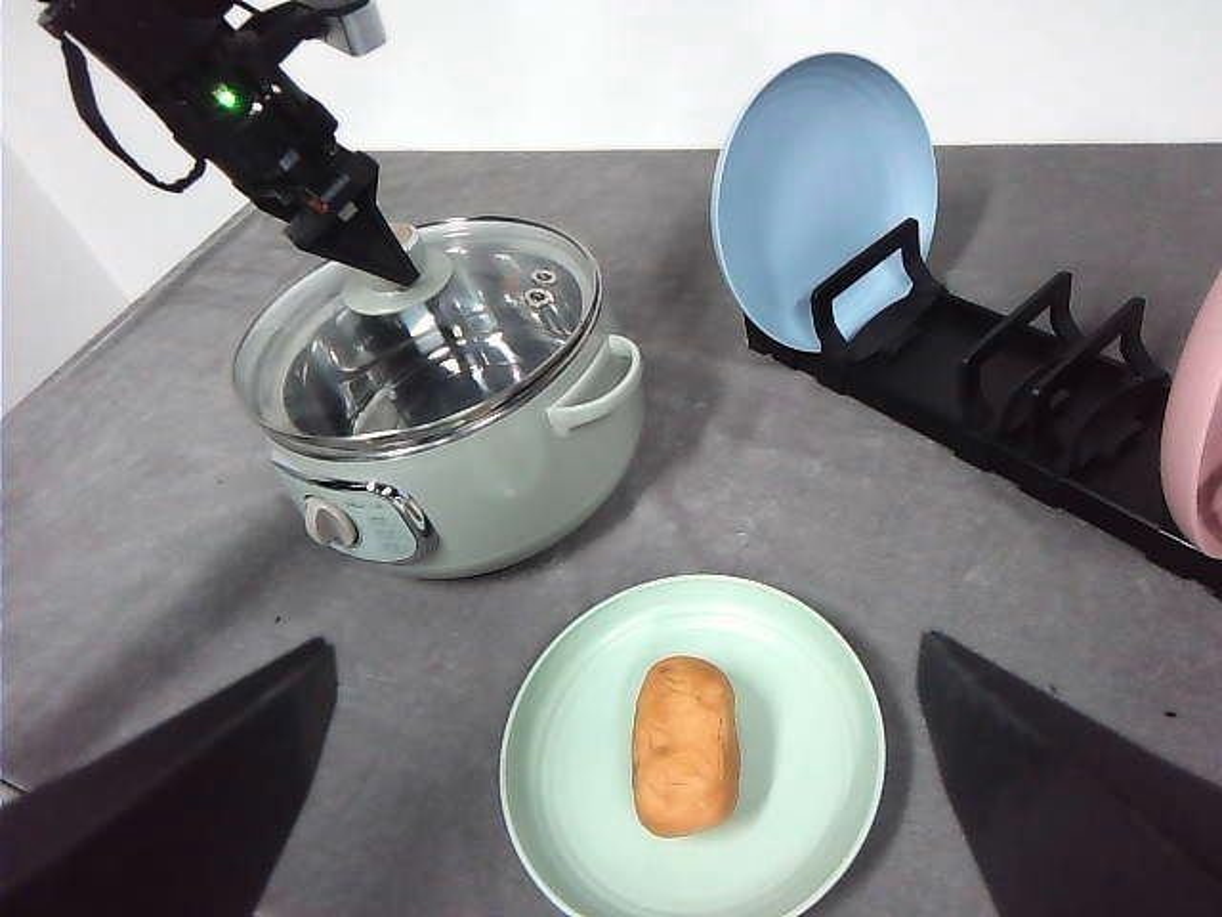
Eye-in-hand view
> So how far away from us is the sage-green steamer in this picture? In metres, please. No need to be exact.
0.51 metres
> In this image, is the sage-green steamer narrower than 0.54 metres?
Yes
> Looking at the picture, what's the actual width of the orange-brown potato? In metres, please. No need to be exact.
0.05 metres
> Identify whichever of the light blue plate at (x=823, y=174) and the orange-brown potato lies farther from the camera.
The light blue plate
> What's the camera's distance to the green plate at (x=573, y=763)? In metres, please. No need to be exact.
0.47 metres
